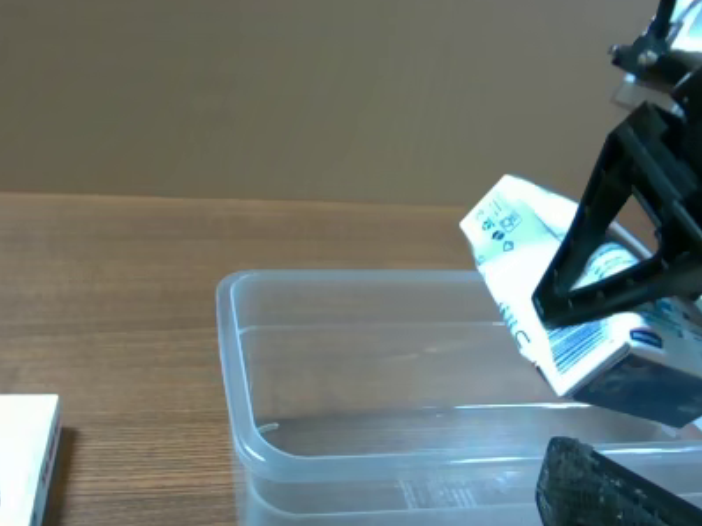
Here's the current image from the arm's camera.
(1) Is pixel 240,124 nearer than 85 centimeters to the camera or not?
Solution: yep
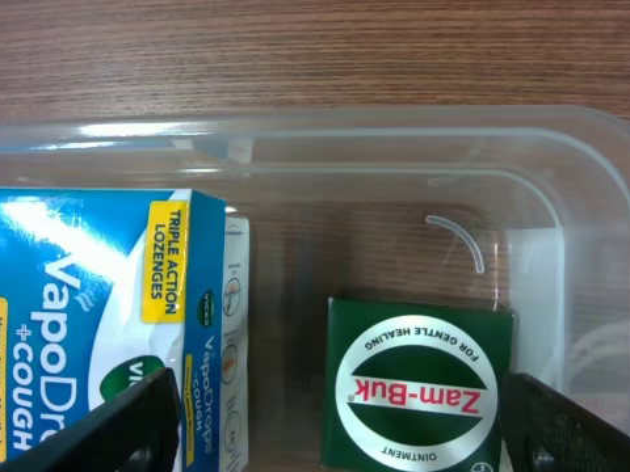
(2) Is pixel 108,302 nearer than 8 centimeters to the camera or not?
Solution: nope
